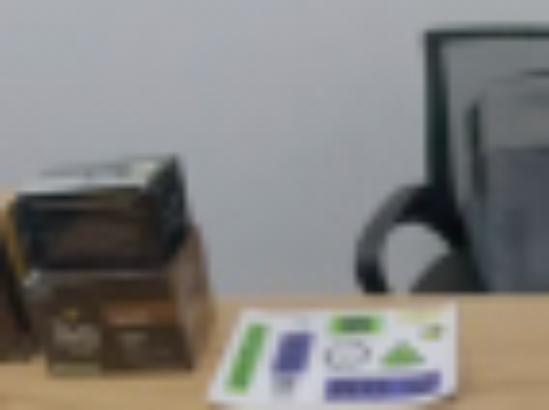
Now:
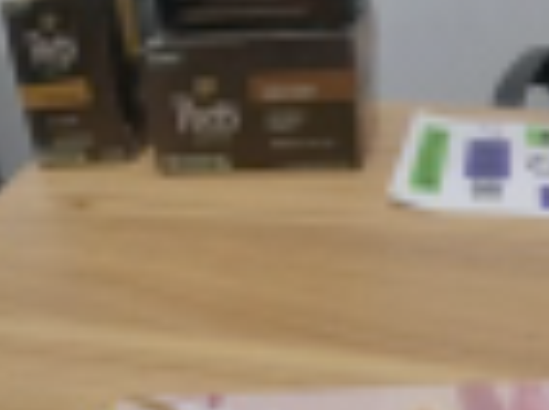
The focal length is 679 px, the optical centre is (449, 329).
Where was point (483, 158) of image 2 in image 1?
[290, 352]
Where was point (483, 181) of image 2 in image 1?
[284, 377]
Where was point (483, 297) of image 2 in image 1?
out of view
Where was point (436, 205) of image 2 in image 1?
[243, 404]
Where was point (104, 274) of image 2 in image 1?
out of view
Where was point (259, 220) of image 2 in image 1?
out of view
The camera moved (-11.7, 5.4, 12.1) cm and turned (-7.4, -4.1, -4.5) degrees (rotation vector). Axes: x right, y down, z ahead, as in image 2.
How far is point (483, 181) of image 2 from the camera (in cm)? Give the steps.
Same point in image 1: (284, 377)
Lens distortion: small
Without the rotation = (284, 377) rotated by (7.4, 4.1, 4.5) degrees = (335, 278)
Shift in x = 335 - 483 = -148 px
Pixels from centre = 335 - 449 = -114 px
Depth = (focal length * move right - pixels from centre * move ahead) / shift = (679 * (-11.7) - (-114) * 12.1) / (-148) = (-7944.3 - (-1379.4)) / (-148) = -6564.9 / (-148) = 44.4 cm
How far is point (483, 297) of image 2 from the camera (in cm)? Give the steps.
Same point in image 1: out of view, so can't triangulate
Estimated depth: about 34.1 cm
